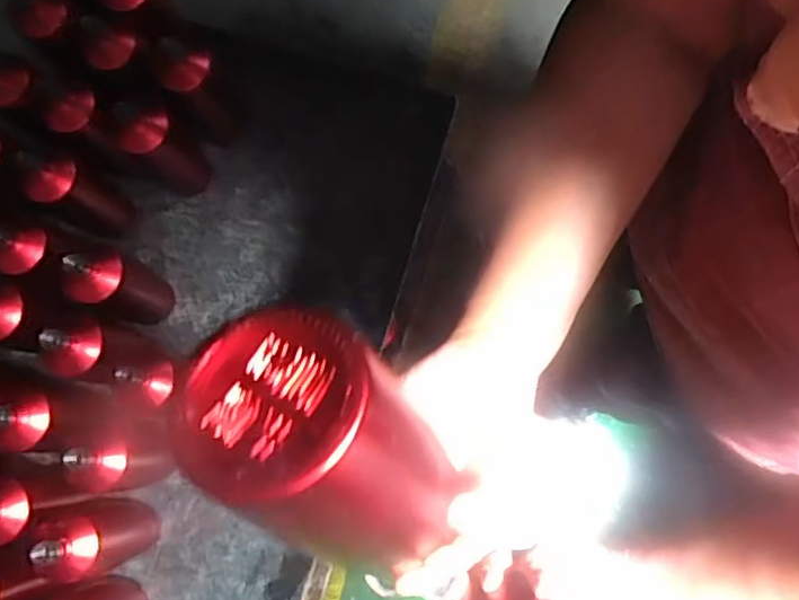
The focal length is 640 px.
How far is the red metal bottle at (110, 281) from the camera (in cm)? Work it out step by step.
Endpoints: (60, 265), (175, 303)
Actual size ≈ 16.4 cm
Size in the image = √((175 - 60)² + (303 - 265)²) = 121 px
Distance from the camera = focal length · actual size / size in the image = 640 · 16.4 / 121 = 86.7 cm
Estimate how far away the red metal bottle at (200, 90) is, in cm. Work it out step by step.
Endpoints: (160, 39), (237, 130)
Actual size ≈ 16.9 cm
Size in the image = √((237 - 160)² + (130 - 39)²) = 119 px
Distance from the camera = focal length · actual size / size in the image = 640 · 16.9 / 119 = 90.9 cm
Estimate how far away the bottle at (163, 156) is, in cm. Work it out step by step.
Endpoints: (119, 112), (202, 191)
Actual size ≈ 16.3 cm
Size in the image = √((202 - 119)² + (191 - 112)²) = 115 px
Distance from the camera = focal length · actual size / size in the image = 640 · 16.3 / 115 = 90.7 cm
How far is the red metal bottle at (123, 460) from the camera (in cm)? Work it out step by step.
Endpoints: (59, 466), (169, 452)
Actual size ≈ 14.1 cm
Size in the image = √((169 - 59)² + (466 - 452)²) = 111 px
Distance from the camera = focal length · actual size / size in the image = 640 · 14.1 / 111 = 81.3 cm
